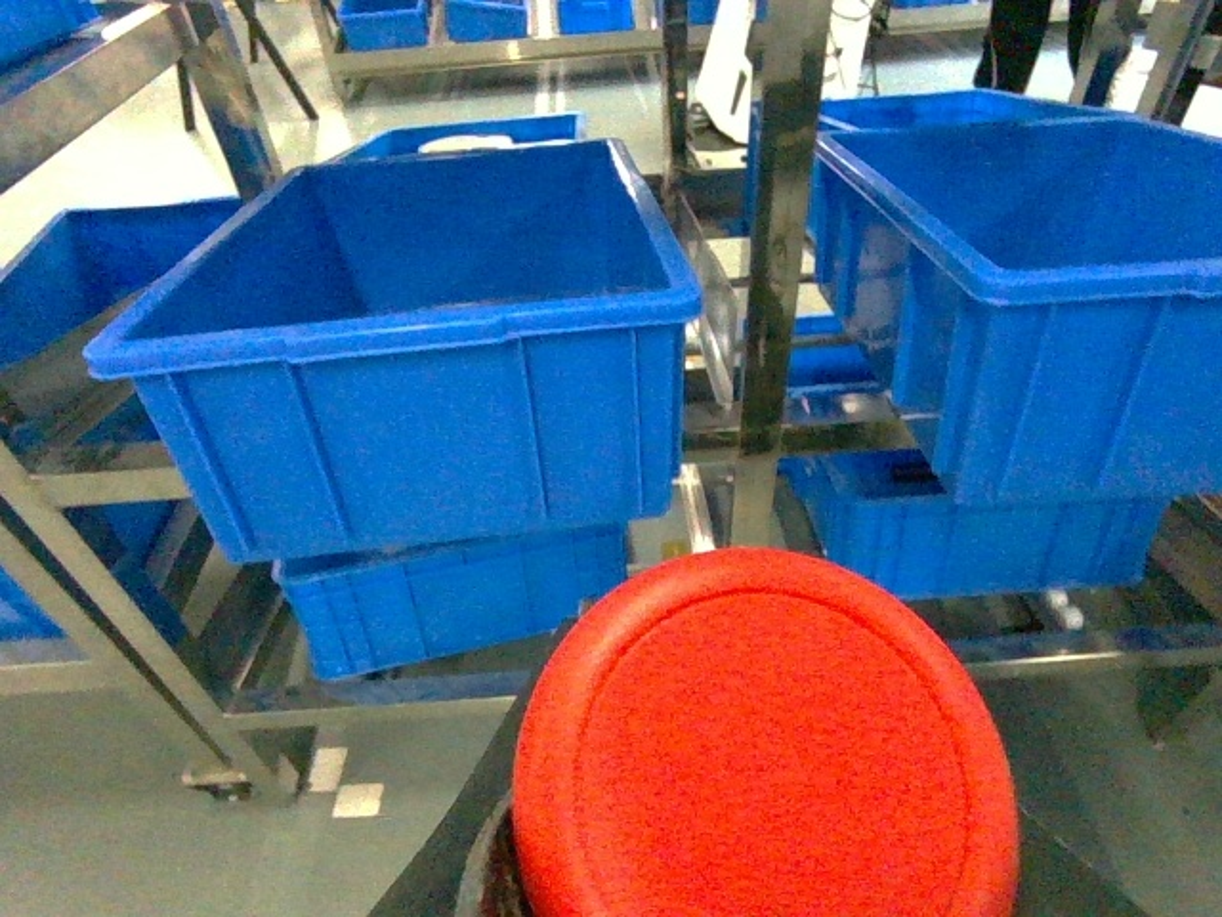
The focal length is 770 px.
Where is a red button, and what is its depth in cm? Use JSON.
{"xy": [764, 747], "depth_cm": 6.4}
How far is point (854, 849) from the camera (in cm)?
6.1
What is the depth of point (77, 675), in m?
0.894
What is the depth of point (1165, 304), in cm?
44.3
